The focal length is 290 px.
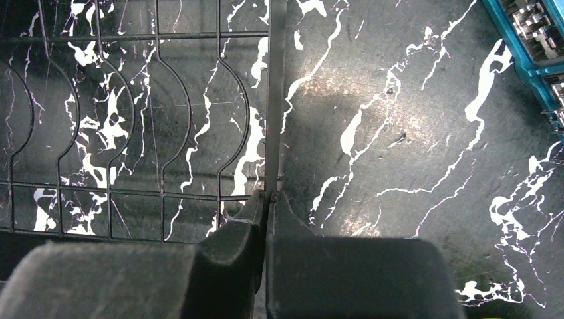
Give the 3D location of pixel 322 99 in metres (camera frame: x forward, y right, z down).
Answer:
(0.175, 0.024, -0.038)

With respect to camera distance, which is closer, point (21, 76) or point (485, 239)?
point (485, 239)

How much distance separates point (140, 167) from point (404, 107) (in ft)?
0.582

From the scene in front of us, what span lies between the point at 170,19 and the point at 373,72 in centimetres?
12.9

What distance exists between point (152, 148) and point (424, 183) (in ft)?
0.584

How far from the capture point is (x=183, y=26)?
17.9 cm

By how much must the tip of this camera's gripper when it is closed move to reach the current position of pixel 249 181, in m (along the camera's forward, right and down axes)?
(0.041, -0.014, -0.005)

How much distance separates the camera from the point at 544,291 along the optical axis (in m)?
0.176

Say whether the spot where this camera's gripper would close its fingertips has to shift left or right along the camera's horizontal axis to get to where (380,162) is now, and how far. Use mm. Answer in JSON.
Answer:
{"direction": "right", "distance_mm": 68}

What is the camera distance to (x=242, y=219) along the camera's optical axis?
102mm

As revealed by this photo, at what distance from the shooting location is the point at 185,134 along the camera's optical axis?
19.1 cm

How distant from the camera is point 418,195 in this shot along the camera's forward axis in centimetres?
17.7

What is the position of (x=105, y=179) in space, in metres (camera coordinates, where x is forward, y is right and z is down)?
(0.205, -0.127, 0.012)

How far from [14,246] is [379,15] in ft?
1.028

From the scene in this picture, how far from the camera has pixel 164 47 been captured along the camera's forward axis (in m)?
0.183

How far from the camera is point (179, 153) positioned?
19.4 cm

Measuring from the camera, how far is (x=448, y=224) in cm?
17.7

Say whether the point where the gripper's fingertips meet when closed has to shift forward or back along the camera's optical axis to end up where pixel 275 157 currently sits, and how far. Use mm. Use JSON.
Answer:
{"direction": "forward", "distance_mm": 36}

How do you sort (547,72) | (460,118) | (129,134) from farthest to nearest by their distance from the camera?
1. (129,134)
2. (460,118)
3. (547,72)

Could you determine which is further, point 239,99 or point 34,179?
point 34,179

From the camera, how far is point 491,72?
16.0 cm

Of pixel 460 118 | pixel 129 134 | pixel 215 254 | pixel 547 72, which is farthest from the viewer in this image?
pixel 129 134

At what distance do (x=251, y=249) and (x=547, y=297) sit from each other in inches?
7.90

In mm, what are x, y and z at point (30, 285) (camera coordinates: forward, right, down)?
(30, -27, 13)

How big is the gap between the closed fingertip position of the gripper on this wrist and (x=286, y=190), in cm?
4.0

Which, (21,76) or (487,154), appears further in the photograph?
(21,76)

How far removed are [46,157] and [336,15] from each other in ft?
0.734
